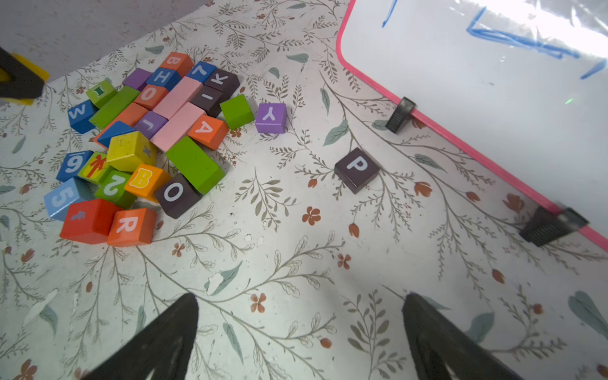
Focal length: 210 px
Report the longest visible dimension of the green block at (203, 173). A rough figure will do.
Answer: 63mm
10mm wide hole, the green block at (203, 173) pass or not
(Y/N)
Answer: N
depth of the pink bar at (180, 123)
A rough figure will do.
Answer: 239mm
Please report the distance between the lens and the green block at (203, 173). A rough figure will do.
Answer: 209mm
